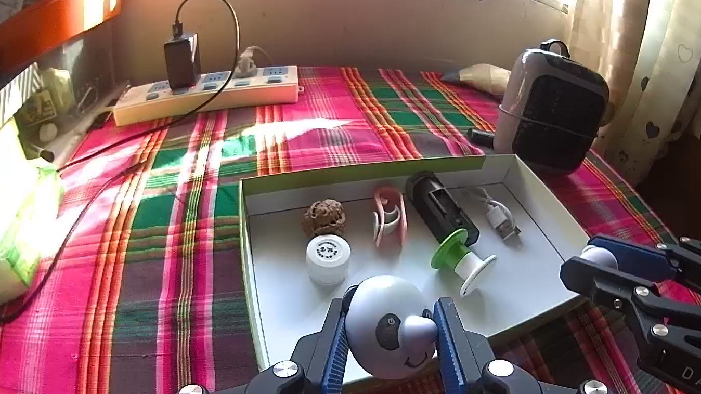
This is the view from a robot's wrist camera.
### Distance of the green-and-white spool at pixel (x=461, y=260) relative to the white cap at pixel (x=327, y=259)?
8.3 cm

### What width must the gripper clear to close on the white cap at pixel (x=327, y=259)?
2.6 cm

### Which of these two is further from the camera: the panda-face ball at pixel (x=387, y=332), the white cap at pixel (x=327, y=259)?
the white cap

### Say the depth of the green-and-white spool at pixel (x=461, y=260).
19.8 cm

